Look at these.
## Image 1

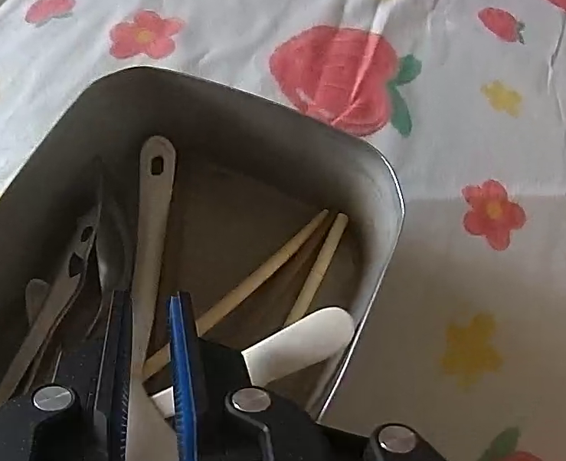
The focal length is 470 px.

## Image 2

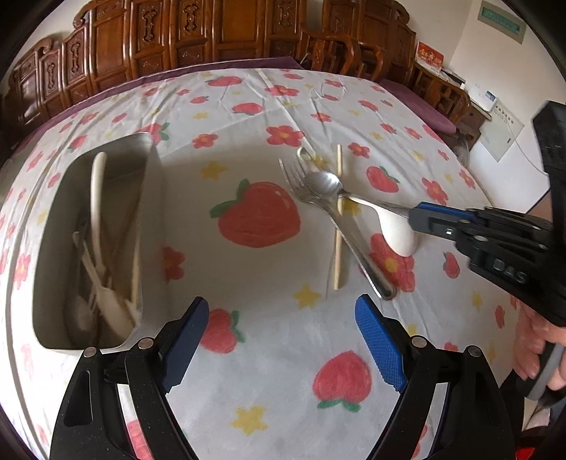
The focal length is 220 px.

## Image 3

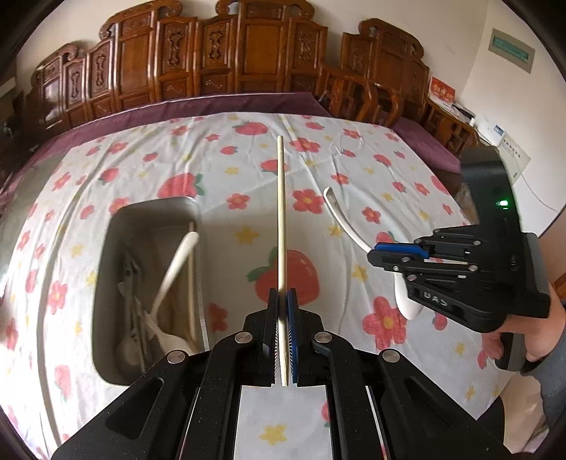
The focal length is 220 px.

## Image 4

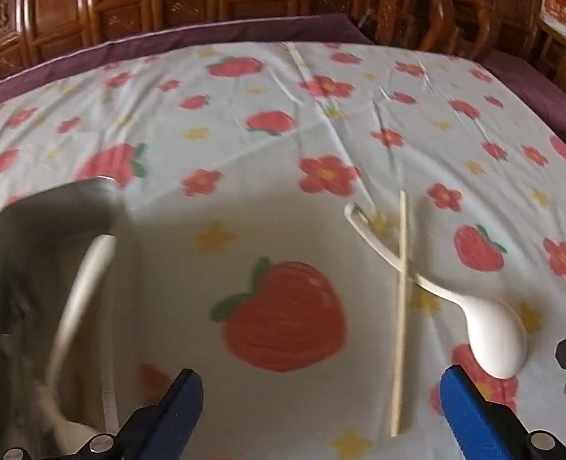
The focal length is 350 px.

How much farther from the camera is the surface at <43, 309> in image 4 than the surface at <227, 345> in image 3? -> 5.3 inches
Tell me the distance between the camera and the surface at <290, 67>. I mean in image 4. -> 18.0 inches
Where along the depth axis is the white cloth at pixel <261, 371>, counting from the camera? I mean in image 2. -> 5.4 inches
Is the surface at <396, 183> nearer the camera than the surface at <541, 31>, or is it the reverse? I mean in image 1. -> the surface at <396, 183>
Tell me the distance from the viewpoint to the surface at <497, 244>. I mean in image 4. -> 10.2 inches
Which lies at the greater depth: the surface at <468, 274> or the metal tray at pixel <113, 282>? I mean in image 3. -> the metal tray at pixel <113, 282>
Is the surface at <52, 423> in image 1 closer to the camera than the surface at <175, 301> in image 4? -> yes
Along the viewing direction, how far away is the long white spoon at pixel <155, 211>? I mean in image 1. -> 7.5 inches
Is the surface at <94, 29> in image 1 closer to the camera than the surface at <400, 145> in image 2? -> yes
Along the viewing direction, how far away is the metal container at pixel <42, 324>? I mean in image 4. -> 7.9 inches
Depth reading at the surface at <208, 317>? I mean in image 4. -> 8.3 inches
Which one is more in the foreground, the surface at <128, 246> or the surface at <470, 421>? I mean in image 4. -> the surface at <470, 421>
